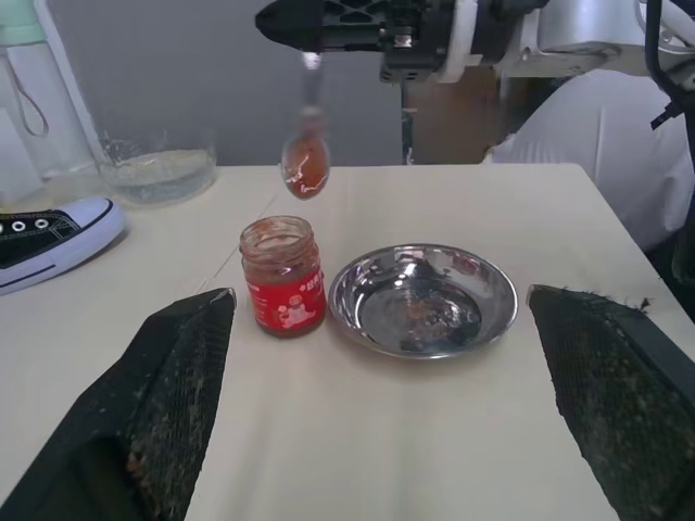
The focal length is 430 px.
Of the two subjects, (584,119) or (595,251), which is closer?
(595,251)

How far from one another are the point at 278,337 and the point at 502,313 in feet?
0.547

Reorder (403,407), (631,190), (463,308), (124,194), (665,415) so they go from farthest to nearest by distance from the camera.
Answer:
(631,190) > (124,194) > (463,308) > (403,407) > (665,415)

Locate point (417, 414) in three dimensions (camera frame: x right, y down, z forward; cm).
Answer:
(4.3, 9.2, 26.1)

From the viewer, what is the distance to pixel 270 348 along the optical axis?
1.054ft

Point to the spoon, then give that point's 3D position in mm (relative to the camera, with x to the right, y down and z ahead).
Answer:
(305, 164), at (-23, -54, 234)

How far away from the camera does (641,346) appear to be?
6.6 cm

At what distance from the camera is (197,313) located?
0.079 metres

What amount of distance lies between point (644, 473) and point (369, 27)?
221 mm

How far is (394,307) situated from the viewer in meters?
0.340

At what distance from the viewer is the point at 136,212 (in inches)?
22.39

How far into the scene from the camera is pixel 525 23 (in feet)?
0.711

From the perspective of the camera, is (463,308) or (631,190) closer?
(463,308)

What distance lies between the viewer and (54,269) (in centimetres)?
42.6

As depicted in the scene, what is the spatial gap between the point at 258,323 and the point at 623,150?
0.660 metres

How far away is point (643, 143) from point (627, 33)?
1.821 ft

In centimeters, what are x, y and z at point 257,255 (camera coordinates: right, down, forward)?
(-6.2, -0.6, 29.9)

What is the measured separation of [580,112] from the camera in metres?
0.708
